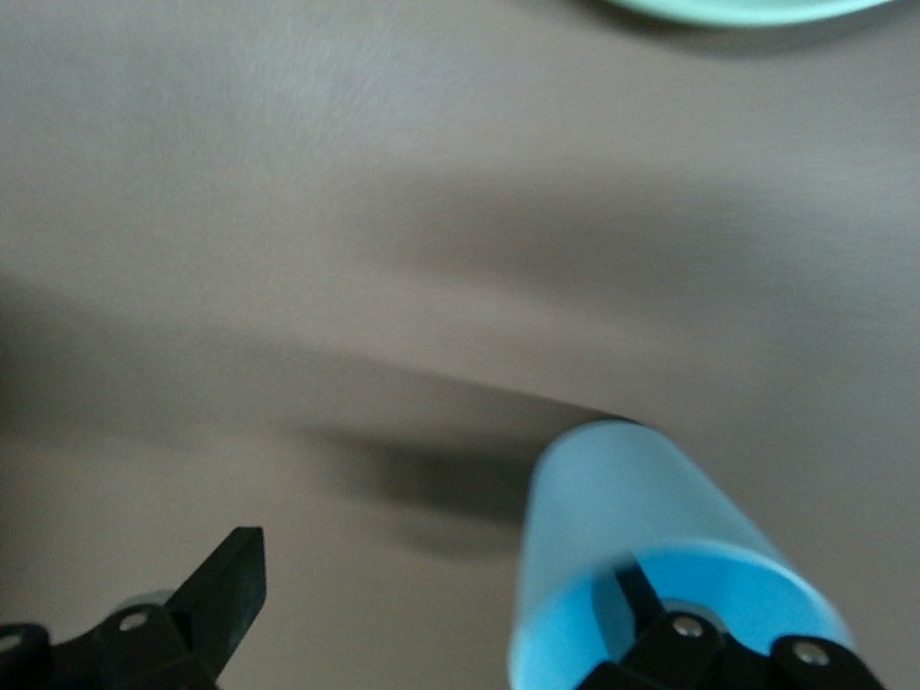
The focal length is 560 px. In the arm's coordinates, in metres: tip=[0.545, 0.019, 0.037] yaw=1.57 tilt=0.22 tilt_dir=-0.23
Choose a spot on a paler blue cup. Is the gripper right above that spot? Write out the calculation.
Paler blue cup: pixel (618, 496)
Going straight down, the gripper lands at: (443, 477)
Gap right in the image ≈ 0.053 m
Gap up in the image ≈ 0.024 m, ignoring height (the point only appears below the landing spot because of the viewpoint)
Image right, in the arm's axes = (cos(yaw), sin(yaw)) = (cos(1.57), sin(1.57)) = (0.001, 1.000)
Image up, in the arm's axes = (-sin(yaw), cos(yaw)) = (-1.000, 0.001)
Move = gap right * image right + gap up * image up = 0.053 * (0.001, 1.000) + 0.024 * (-1.000, 0.001) = (-0.024, 0.053) m
New position = tip + move = (0.545, 0.019) + (-0.024, 0.053) = (0.521, 0.072) m
Length of the move = sqrt((-0.024)^2 + 0.053^2) = 0.058 m
Lined up (within 0.02 m)? 0.058 >= 0.02, so no
